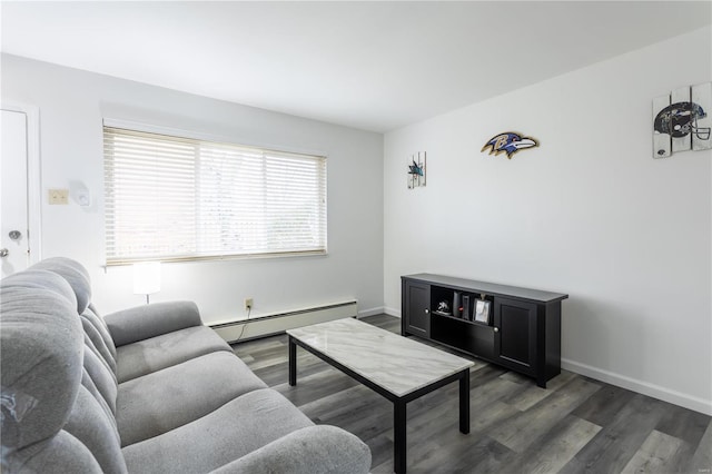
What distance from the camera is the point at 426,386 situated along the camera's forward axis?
1.74m

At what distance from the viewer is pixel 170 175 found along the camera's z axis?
122 inches

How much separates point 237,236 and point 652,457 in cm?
350

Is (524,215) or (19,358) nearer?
(19,358)

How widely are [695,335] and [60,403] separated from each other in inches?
128

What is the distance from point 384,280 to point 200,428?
352 cm

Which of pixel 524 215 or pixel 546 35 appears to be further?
pixel 524 215

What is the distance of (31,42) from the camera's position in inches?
90.4

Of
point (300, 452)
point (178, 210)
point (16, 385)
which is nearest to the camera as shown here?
point (16, 385)

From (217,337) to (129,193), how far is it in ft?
5.33

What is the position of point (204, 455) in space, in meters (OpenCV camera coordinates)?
(-0.53, 0.76, 1.15)

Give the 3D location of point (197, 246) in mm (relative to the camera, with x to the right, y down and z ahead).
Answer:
(-1551, 93, 3254)

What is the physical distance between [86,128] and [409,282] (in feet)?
10.7

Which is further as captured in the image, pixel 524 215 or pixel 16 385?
pixel 524 215

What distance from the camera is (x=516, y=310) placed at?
2703 mm

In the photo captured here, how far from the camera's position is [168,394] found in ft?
5.14

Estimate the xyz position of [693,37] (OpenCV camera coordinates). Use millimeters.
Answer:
(2219, -1313, 2186)

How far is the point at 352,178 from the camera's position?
4285 millimetres

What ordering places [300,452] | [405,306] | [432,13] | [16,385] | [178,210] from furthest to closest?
[405,306] → [178,210] → [432,13] → [300,452] → [16,385]

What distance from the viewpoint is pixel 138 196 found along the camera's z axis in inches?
116

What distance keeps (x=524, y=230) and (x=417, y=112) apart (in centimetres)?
174

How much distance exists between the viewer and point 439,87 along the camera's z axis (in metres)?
3.06

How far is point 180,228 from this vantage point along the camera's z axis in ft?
10.4
